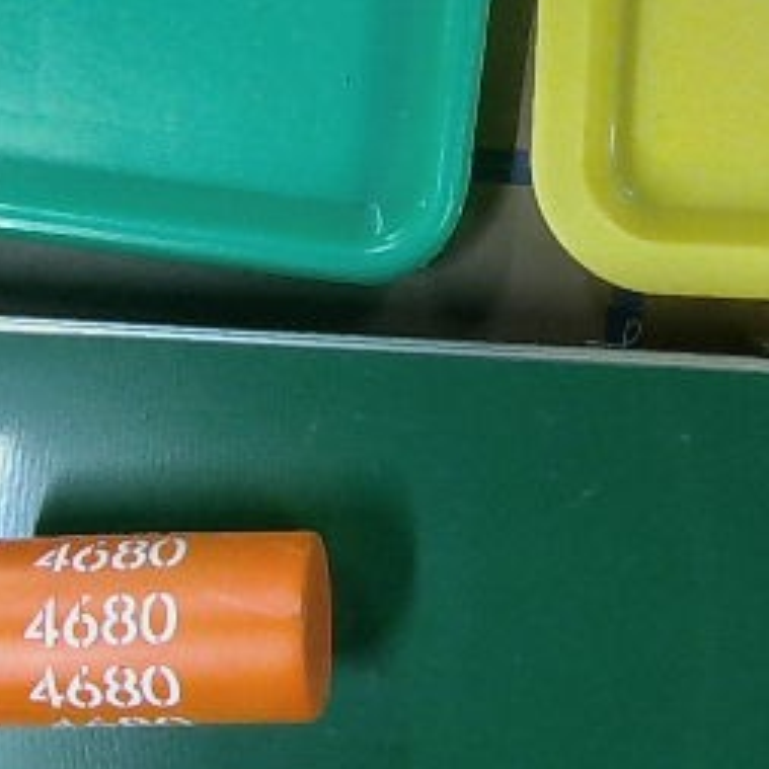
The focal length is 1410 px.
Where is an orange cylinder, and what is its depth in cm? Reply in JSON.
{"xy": [168, 624], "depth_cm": 33.0}
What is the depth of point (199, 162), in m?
0.407
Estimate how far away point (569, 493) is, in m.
0.356
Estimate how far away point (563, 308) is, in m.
0.417
